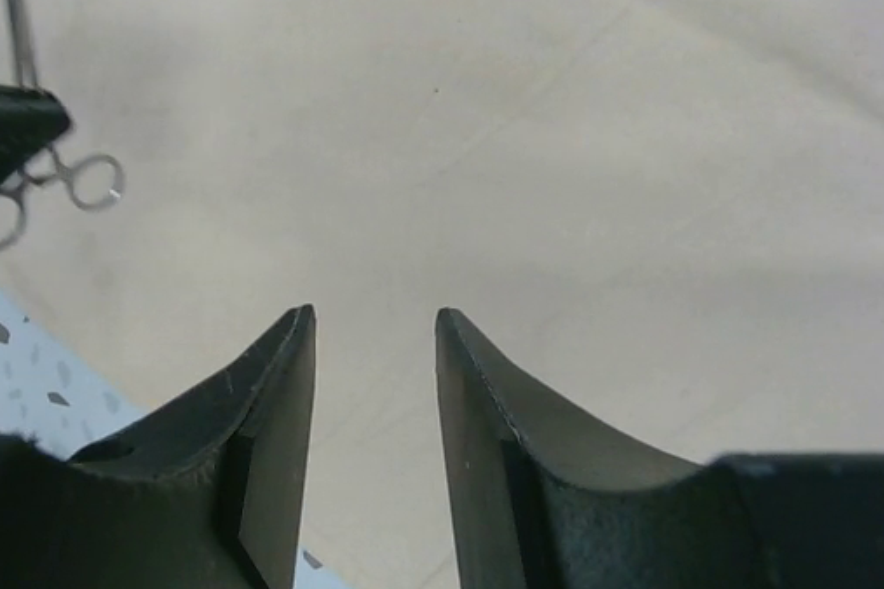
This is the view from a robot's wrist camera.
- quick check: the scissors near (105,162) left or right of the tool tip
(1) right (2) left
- 2
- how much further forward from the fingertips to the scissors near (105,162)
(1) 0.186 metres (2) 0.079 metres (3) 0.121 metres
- 1
